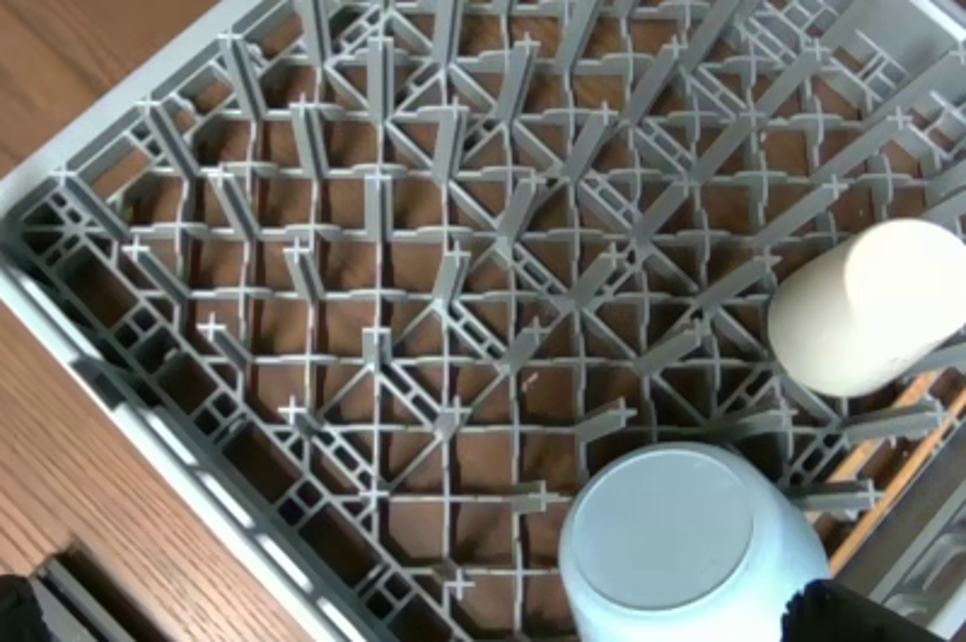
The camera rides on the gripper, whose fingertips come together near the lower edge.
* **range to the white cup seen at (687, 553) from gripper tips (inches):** 10.6
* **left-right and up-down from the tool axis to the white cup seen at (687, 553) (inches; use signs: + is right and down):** 4.6, 5.9
